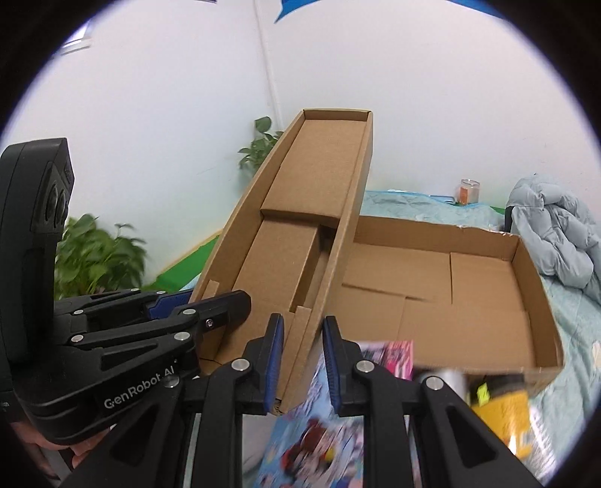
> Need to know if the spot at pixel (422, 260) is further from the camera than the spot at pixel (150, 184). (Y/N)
N
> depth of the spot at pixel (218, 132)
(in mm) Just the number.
726
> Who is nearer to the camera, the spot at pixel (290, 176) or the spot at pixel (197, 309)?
spot at pixel (197, 309)
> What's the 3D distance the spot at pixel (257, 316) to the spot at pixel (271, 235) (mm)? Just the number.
62
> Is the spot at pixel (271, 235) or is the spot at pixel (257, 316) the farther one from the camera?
spot at pixel (271, 235)
